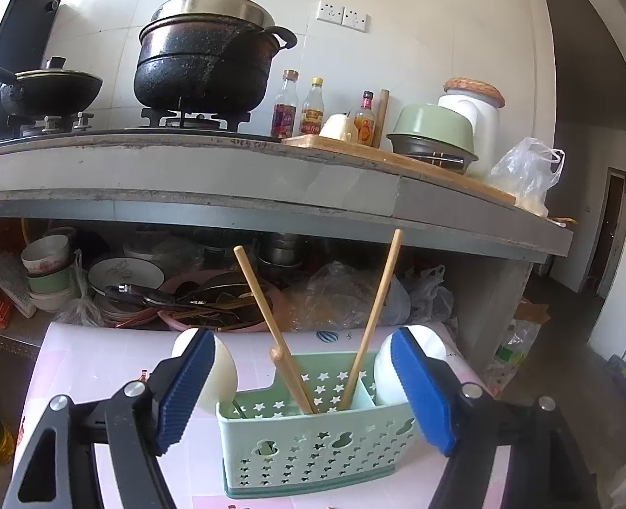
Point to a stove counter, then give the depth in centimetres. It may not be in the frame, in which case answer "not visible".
column 253, row 190, 31 cm

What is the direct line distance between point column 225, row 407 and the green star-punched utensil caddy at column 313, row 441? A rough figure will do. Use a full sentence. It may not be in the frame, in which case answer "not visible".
The estimated distance from the green star-punched utensil caddy at column 313, row 441 to point column 225, row 407 is 7 cm.

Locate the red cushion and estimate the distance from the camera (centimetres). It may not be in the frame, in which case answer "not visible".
not visible

